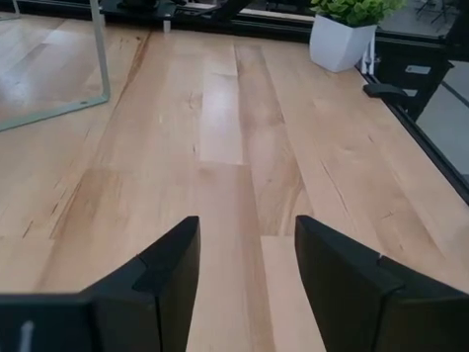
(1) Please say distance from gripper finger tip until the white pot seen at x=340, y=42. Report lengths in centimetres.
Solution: 42.5 cm
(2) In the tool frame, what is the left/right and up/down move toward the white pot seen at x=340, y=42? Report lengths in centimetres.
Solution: 15.5 cm right, then 8.1 cm up
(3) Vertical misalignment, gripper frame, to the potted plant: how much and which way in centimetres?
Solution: 11.1 cm up
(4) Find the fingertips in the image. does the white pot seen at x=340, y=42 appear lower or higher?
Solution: Higher
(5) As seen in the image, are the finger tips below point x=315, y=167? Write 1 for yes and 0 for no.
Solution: 1
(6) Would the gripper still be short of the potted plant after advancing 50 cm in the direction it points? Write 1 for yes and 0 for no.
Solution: 0
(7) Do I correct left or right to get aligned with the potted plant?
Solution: Right
